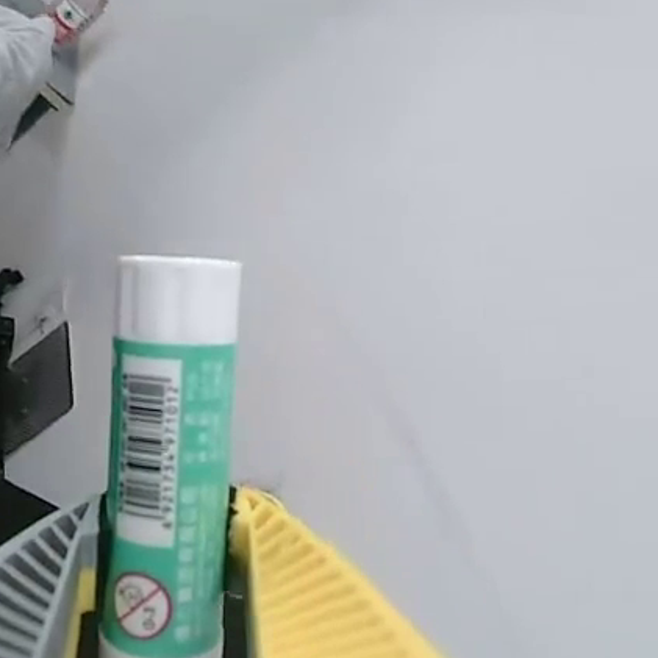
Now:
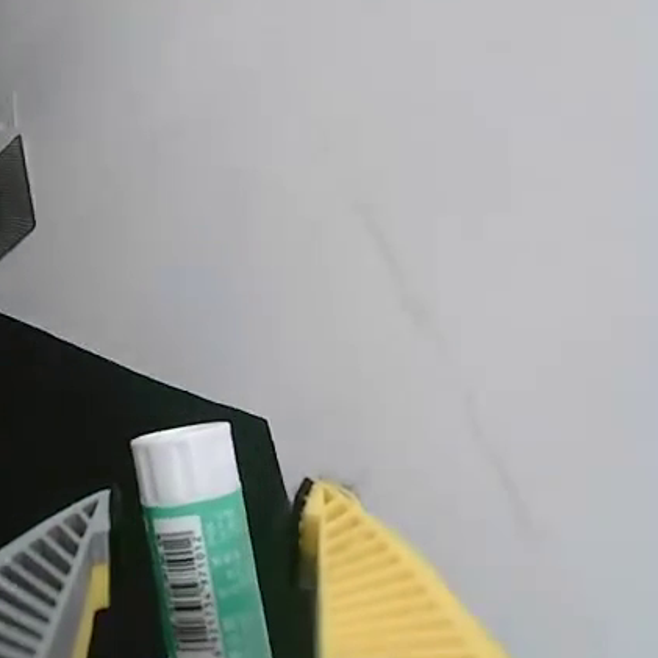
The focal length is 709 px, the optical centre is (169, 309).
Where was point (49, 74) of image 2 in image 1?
[98, 270]
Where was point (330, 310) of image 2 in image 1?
[347, 510]
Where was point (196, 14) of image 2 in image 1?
[232, 231]
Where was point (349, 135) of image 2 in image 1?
[365, 346]
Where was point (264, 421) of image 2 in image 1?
hidden
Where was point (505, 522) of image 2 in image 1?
out of view
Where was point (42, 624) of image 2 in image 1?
on the gripper
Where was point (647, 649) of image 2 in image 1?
out of view
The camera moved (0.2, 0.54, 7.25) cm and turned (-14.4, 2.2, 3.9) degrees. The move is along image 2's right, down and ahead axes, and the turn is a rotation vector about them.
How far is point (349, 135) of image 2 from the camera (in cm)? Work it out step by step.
Same point in image 1: (365, 346)
Lens distortion: small
Corrected for the turn = (365, 346) rotated by (14.4, -2.2, -3.9) degrees = (336, 154)
Shift in y = 154 - 135 = 19 px
Pixels from centre = 154 - 309 = -155 px
Depth = (focal length * move down - pixels from centre * move ahead) / shift = (709 * 0.54 - (-155) * 7.25) / 19 = (382.86 - (-1123.75)) / 19 = 1506.61 / 19 = 79.3 cm
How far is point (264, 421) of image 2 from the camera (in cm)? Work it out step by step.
Same point in image 1: hidden, so can't triangulate
Depth by eye ≈ 76.7 cm
